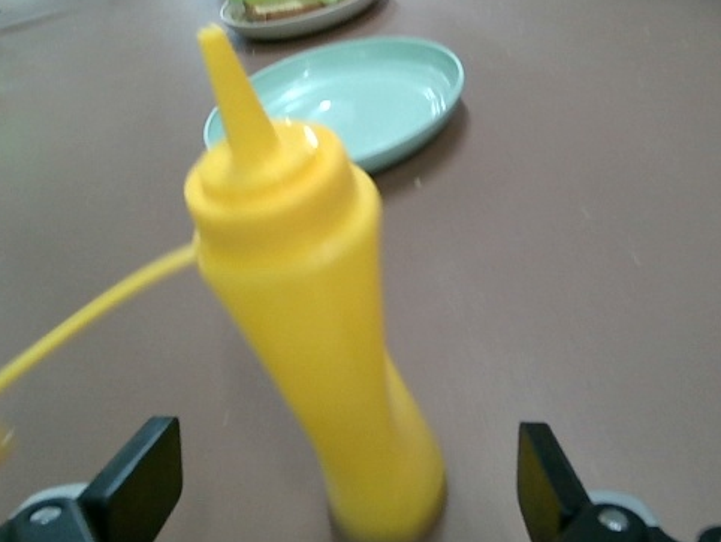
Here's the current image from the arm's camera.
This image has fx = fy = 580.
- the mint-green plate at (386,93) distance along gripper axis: 31.3 cm.
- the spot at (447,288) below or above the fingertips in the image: Above.
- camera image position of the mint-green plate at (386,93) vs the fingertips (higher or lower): Higher.
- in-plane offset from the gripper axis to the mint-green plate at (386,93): 0.9 cm to the right and 12.7 cm up.
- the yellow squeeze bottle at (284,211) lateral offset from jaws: 1.1 cm to the left.
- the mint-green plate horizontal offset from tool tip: 0.9 cm to the right.
